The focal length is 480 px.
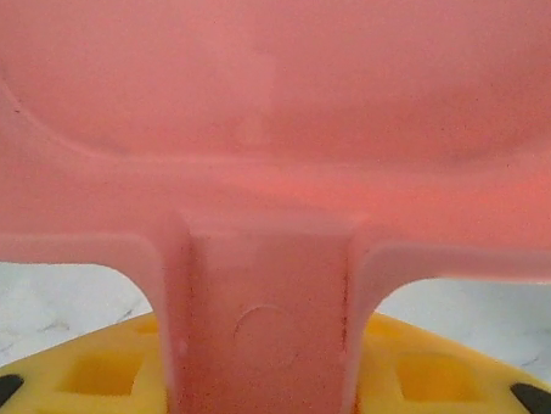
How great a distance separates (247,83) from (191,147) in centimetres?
1.8

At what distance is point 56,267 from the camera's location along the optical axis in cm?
29.3

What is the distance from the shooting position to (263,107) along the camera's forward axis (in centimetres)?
9.8

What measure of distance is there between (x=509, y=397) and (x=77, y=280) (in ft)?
0.908

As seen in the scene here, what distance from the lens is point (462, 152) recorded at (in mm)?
96

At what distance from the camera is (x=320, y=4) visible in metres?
0.091

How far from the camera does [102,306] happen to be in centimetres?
29.5

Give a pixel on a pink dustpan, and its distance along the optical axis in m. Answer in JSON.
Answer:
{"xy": [276, 74], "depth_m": 0.096}

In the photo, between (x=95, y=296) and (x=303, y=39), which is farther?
(x=95, y=296)

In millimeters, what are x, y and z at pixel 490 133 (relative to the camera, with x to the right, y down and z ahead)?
(43, -15, 94)

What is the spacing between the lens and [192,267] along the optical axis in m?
0.068

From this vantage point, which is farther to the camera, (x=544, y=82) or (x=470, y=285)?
(x=470, y=285)

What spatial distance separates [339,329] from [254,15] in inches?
2.44

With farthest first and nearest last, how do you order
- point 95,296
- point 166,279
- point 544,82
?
point 95,296 > point 544,82 > point 166,279

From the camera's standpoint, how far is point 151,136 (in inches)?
4.00

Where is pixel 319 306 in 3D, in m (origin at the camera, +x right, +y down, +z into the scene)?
(0.006, 0.013, 0.066)

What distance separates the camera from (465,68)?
0.092 m

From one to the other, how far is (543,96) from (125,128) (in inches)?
3.33
